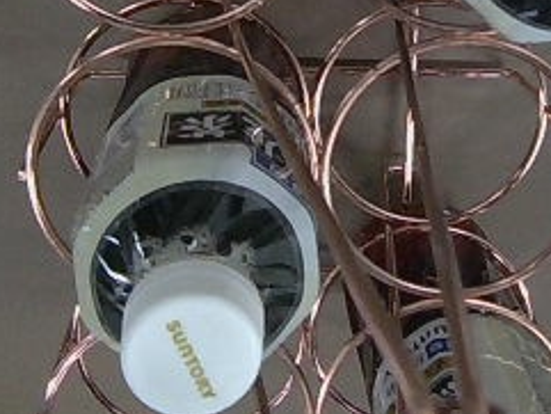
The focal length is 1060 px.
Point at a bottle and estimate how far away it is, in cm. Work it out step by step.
Location: (193, 227)
Edges: (88, 197), (316, 278)
Span in pixels = √((316 − 88)² + (278 − 197)²) = 242 px
True span ≈ 6.4 cm
Distance from the camera = focal length × true span / span in pixels = 1060 × 6.4 / 242 = 28.0 cm
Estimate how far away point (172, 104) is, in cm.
33.0
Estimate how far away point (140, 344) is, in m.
0.230
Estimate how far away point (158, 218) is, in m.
0.267
